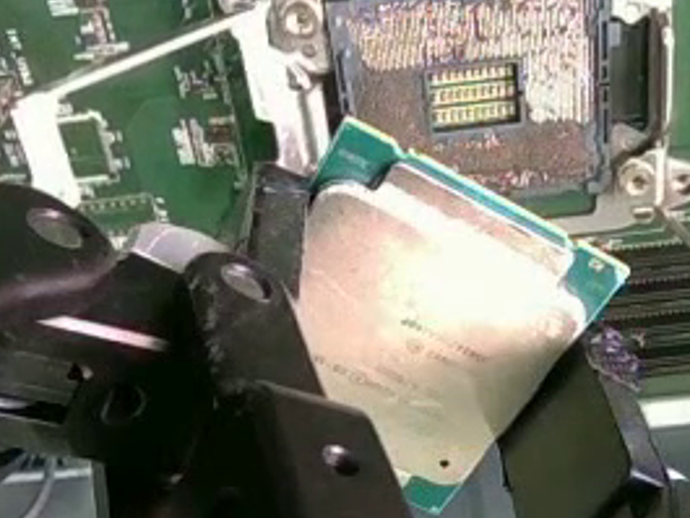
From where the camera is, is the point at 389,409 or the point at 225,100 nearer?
the point at 389,409

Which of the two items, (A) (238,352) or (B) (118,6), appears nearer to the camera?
(A) (238,352)

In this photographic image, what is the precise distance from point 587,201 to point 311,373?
0.504 feet

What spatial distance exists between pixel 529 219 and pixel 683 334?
138 millimetres

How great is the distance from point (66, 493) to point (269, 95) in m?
0.125

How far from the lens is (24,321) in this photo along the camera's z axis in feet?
0.322

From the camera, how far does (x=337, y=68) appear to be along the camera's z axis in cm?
22.6

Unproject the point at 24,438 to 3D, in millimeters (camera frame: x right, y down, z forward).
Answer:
(-34, 19, 110)

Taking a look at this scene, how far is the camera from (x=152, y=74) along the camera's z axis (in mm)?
233

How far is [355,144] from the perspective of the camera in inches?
5.58

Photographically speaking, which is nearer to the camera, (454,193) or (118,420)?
(118,420)

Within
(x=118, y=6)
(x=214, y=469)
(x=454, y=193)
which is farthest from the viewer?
(x=118, y=6)

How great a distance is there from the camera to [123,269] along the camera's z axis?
0.384ft

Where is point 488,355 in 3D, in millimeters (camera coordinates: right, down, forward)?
(21, 14, 147)

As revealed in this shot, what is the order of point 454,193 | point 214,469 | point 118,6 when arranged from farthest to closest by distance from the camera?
point 118,6 > point 454,193 > point 214,469

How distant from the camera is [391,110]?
0.231 m

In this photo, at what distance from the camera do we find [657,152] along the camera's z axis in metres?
0.233

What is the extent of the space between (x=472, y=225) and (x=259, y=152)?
0.108 metres

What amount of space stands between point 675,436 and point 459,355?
0.139 metres

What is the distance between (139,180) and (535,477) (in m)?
0.139

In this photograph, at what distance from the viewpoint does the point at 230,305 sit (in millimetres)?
111

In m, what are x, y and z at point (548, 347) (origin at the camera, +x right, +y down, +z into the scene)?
(0.029, 0.013, 0.146)

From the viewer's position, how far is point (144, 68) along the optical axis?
232mm
